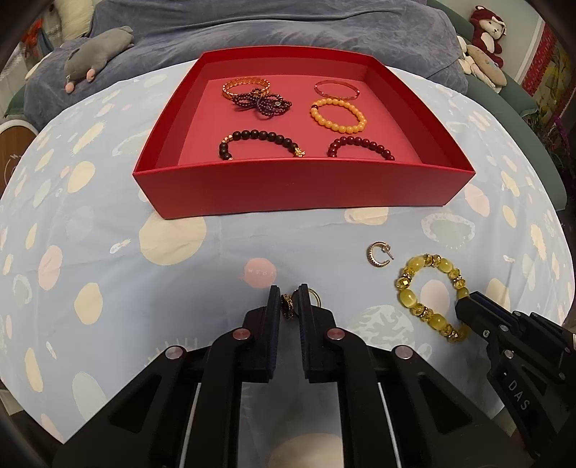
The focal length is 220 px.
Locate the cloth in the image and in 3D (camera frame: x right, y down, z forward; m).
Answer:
(431, 287), at (0.104, 0.039, 0.133)

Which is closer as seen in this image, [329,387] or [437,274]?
[329,387]

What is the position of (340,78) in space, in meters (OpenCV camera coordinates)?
(0.077, -0.231, 0.264)

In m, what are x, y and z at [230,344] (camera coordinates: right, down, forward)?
(-0.021, 0.040, 0.071)

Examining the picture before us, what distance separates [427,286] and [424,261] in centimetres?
1.9

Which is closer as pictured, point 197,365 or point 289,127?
point 197,365

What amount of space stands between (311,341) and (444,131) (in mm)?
201

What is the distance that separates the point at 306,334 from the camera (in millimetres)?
81

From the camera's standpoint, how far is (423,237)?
5.98 inches

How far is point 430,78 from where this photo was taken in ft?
2.194

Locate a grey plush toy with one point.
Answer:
(97, 54)

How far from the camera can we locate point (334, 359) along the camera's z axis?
0.069m

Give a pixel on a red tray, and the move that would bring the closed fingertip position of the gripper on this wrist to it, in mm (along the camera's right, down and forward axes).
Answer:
(305,187), offset (11, -63, -1)

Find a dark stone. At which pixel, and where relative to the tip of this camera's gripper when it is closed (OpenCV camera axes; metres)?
[288, 305], offset (0.000, 0.007, -0.007)

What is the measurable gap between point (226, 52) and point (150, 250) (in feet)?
0.868

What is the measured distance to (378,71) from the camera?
0.225 metres

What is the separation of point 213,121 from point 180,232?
0.415 feet

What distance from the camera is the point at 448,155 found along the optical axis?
0.497 feet

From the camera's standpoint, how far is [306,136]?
0.627 ft

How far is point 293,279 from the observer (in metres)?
0.132

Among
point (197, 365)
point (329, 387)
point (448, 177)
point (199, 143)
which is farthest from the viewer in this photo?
point (199, 143)
